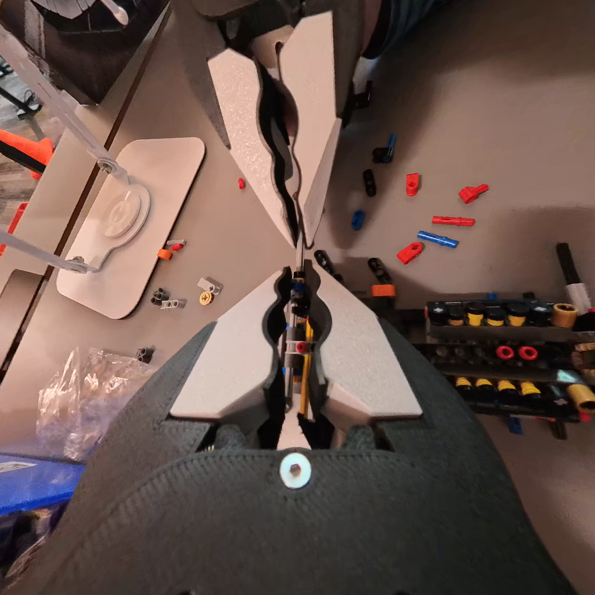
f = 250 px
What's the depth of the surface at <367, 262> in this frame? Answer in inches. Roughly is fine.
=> The depth is 7 in.
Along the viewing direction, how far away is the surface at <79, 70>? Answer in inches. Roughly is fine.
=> That's 16 in.
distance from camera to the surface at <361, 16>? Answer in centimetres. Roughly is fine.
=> I'd say 11 cm.
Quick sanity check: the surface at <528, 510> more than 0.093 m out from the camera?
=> yep
